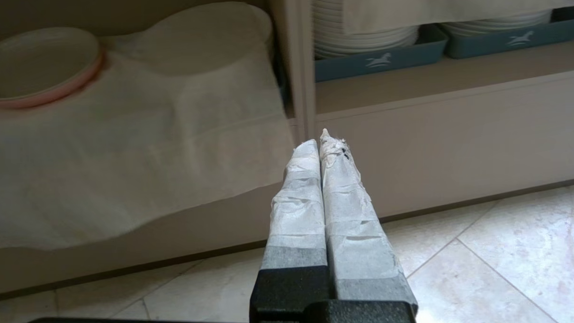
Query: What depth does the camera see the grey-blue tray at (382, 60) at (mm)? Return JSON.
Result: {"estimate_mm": 523}
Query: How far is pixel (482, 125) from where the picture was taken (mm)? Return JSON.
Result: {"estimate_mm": 552}
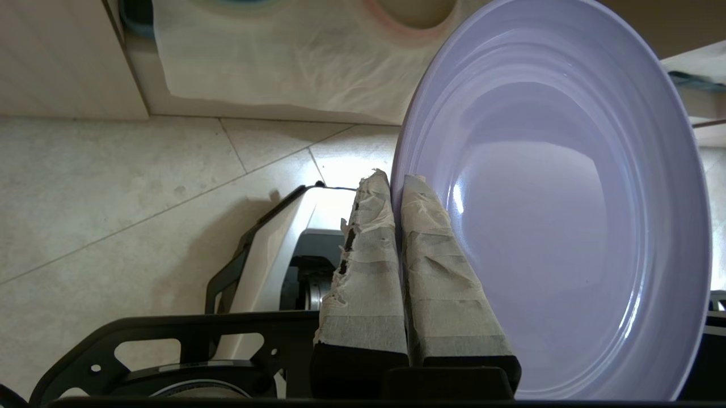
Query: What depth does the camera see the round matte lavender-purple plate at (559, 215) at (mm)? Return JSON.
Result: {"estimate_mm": 182}
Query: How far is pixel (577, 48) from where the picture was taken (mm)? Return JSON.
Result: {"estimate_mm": 171}
